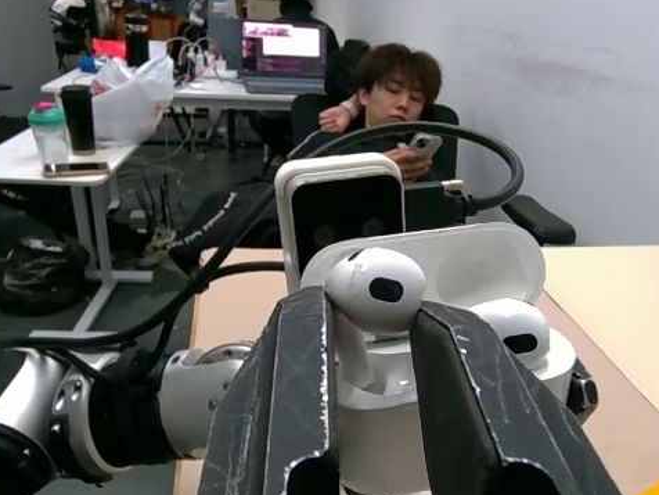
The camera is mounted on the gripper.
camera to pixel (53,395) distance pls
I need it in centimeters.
Its depth is about 27.9 centimeters.

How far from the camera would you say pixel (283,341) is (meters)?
Somewhere near 0.075 meters.

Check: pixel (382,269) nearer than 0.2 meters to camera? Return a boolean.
True

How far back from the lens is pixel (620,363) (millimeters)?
Pixel (620,363) sits about 507 millimeters away.

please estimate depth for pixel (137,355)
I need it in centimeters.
Around 28.2 centimeters.

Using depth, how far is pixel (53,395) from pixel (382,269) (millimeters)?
About 247 millimeters.

